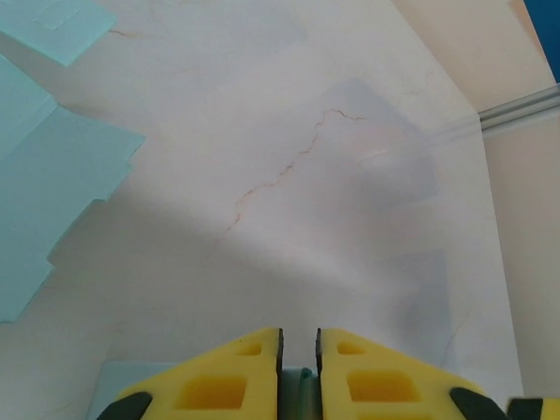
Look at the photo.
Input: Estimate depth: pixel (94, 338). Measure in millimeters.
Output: 153 mm
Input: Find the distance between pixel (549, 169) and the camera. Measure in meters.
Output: 0.668 m
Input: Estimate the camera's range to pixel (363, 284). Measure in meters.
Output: 0.300 m
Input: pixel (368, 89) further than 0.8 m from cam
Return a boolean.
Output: False
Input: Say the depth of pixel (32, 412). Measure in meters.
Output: 0.134 m
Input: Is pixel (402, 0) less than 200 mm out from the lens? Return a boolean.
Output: False
